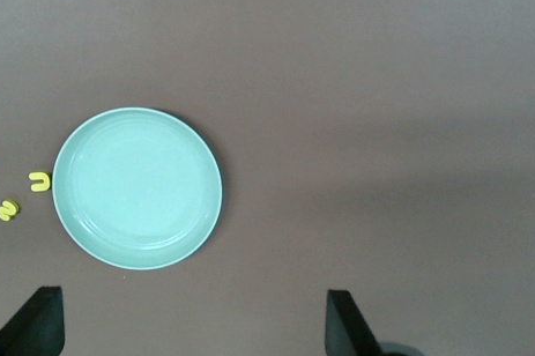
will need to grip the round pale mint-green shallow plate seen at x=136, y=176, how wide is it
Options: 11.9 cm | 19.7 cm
19.7 cm
